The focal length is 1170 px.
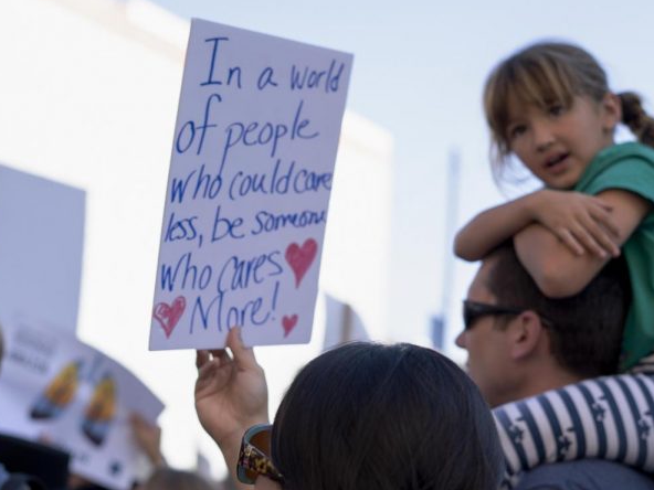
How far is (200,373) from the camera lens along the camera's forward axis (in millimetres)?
2434

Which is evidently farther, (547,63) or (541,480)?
(547,63)

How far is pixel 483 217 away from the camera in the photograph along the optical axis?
8.86ft

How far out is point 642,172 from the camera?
2526mm

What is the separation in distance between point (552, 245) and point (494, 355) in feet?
1.13

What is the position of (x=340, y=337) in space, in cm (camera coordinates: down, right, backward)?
(31, 5, -393)

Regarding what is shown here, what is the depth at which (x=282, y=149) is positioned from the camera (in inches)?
96.6

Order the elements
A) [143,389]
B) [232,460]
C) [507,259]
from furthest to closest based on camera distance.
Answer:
1. [143,389]
2. [507,259]
3. [232,460]

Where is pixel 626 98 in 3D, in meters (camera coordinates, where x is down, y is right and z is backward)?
(-0.37, 0.76, -2.95)

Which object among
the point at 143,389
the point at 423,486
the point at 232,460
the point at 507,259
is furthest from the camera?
the point at 143,389

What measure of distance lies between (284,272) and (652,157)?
86 centimetres

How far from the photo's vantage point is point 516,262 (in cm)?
267

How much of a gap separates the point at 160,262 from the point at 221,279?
0.14m

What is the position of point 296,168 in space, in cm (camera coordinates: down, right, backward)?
(-16, -6, -247)

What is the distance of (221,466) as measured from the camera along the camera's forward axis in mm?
18774

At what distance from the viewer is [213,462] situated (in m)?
17.6

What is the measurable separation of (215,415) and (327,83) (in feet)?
2.40

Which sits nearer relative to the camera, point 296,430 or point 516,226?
point 296,430

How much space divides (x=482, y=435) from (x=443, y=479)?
103 mm

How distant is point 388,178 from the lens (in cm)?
2184

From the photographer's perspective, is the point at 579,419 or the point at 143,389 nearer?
the point at 579,419

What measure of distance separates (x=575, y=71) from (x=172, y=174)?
1.08 meters

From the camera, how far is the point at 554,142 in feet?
9.14
